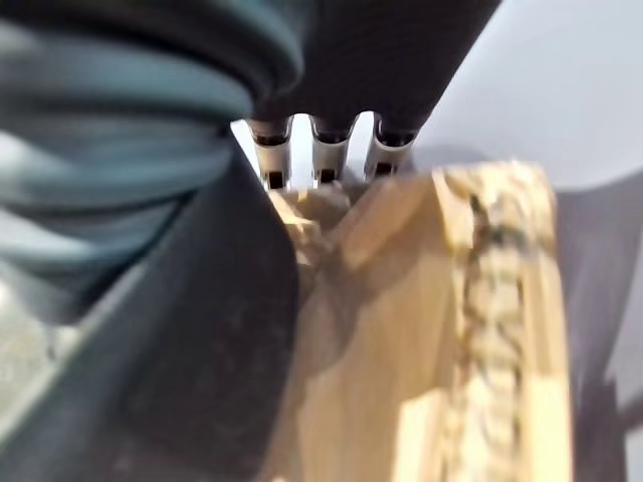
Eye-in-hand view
Comparing how far point <577, 152> and point <431, 410> are from the camera, the nearer is point <431, 410>.
The depth at point <226, 167> is 6.6 cm.
Checking point <336, 188> against point <417, 349>, the farther from the camera turns out to be point <336, 188>.
Measured from the camera, point <582, 305> is 13.6 cm away.
